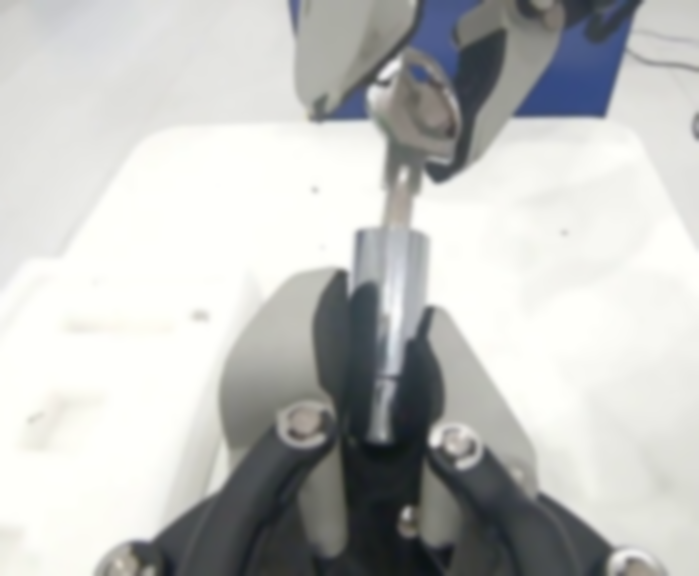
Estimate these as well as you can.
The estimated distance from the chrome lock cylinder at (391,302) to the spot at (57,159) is 2068 mm.
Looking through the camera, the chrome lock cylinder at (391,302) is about 114 mm away.
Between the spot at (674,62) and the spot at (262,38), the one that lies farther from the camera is the spot at (262,38).
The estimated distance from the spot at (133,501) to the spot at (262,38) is 2457 mm.
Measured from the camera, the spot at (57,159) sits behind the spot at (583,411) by 1505 mm.
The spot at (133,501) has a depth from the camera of 288 mm.
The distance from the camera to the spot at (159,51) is 2391 mm.
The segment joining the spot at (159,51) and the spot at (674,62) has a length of 2245 mm.
